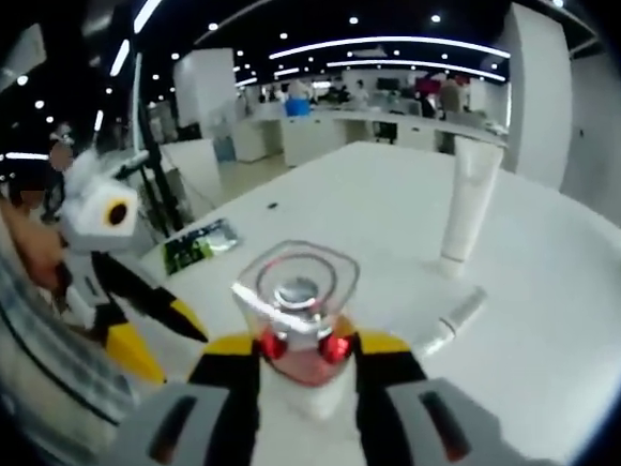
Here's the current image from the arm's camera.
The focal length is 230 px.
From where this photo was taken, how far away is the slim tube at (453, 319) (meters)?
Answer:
0.182 meters
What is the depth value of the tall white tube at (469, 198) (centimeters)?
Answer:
20.5 centimeters
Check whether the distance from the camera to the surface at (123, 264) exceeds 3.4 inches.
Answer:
yep
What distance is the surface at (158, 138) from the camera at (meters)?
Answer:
4.031 meters
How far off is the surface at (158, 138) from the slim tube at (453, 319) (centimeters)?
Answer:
581.1 centimeters
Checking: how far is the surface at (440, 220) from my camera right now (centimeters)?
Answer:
38.7 centimeters
